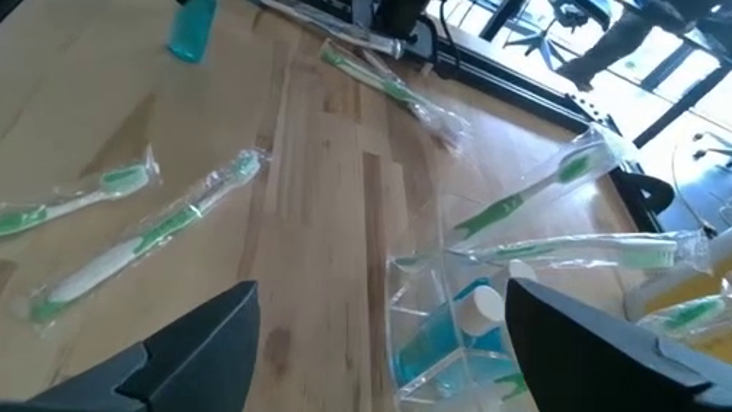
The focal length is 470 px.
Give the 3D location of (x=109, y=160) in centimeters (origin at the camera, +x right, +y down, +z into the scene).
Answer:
(-17.8, -3.1, 32.0)

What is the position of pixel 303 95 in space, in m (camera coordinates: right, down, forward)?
(-0.064, -0.111, 0.476)

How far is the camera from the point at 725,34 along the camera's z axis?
2425mm

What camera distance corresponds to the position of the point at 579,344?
0.08 meters

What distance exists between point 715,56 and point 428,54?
2587mm

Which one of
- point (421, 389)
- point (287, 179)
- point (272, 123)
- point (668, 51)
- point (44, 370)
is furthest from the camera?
point (668, 51)

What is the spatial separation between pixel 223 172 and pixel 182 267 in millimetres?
91

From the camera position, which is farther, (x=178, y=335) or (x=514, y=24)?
(x=514, y=24)

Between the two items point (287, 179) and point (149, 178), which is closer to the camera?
point (149, 178)

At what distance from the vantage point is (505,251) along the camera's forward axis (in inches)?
12.11

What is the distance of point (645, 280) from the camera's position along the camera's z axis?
1.631 ft

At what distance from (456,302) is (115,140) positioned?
0.26 meters

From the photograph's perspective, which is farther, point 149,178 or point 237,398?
point 149,178

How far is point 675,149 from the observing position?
339.8 centimetres

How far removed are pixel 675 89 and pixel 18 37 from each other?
4.03 metres

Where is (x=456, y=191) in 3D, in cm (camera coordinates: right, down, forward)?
(9.3, -1.5, 49.4)

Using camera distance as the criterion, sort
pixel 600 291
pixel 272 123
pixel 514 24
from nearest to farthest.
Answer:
1. pixel 272 123
2. pixel 600 291
3. pixel 514 24

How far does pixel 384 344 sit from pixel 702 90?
11.003ft

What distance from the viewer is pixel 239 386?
0.09 meters

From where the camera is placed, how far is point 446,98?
614mm

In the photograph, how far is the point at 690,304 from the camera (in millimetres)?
232

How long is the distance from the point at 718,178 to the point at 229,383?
428.5 cm

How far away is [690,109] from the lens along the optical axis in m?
3.05
